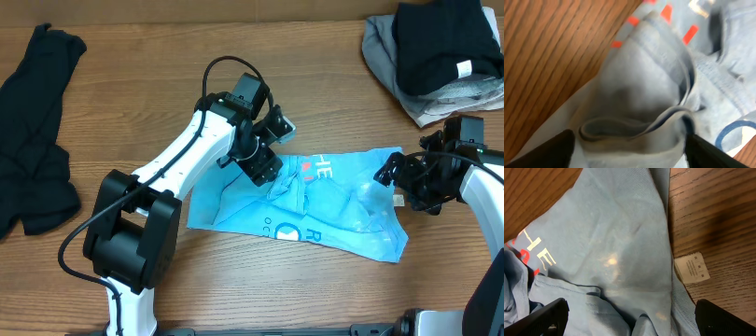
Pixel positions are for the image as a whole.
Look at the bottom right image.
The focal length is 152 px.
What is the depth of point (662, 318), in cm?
14.7
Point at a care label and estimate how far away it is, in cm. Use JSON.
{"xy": [692, 269], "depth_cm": 13.6}
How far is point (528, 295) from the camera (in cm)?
19.6
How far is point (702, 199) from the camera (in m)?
0.116
